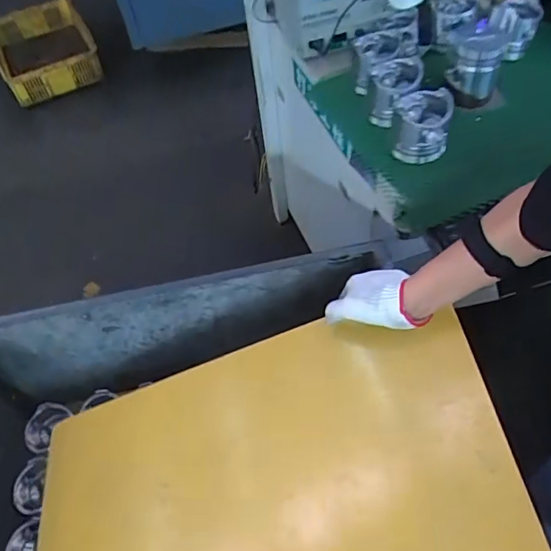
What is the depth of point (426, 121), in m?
0.796
